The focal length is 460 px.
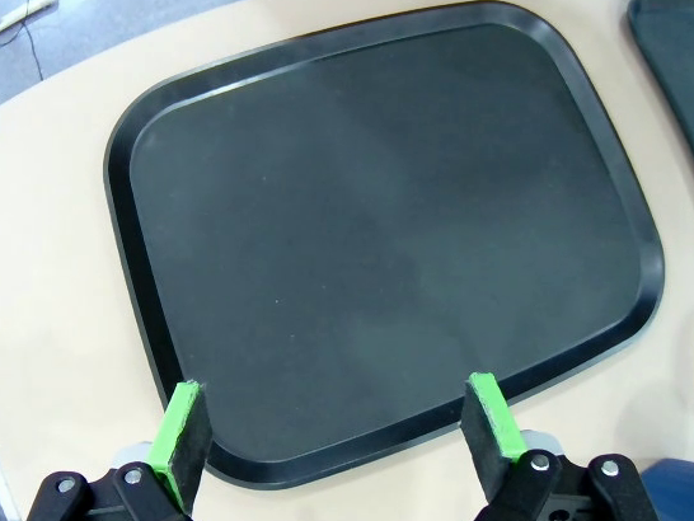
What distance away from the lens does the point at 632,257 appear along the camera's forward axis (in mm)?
285

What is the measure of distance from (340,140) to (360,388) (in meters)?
0.152

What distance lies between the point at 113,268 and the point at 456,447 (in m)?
0.242

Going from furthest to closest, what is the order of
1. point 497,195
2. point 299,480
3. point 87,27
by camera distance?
point 87,27
point 497,195
point 299,480

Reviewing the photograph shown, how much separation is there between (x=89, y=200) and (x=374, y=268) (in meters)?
0.192

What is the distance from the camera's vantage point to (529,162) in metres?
0.289

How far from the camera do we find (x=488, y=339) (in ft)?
0.883

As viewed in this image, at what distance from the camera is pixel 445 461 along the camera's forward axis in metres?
0.260

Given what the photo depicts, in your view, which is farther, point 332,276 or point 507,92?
point 507,92

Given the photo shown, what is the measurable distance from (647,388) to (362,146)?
26.5 cm

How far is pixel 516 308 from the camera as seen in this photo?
0.273 metres

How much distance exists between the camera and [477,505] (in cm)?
25.7

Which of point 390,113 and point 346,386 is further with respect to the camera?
point 390,113

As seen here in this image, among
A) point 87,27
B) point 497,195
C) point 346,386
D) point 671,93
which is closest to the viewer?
point 346,386

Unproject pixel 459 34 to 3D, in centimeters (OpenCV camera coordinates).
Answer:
(8.3, -16.5, 30.2)

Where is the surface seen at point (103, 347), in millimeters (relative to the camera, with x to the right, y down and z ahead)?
(-152, 55, 257)

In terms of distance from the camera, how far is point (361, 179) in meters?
0.280

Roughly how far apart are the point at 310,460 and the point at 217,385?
0.070 metres

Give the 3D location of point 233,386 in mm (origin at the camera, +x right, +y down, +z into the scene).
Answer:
(-66, 74, 256)

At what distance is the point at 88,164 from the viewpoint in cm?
27.5

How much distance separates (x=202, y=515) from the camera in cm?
24.6

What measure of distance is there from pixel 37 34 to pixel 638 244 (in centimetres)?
176.9
